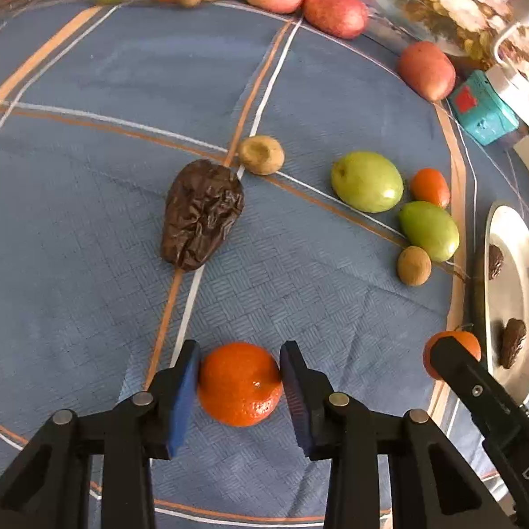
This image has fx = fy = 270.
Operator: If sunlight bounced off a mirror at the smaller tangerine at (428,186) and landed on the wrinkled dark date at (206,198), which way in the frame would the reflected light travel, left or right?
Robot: left
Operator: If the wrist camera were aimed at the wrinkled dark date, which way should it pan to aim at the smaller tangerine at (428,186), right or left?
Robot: right
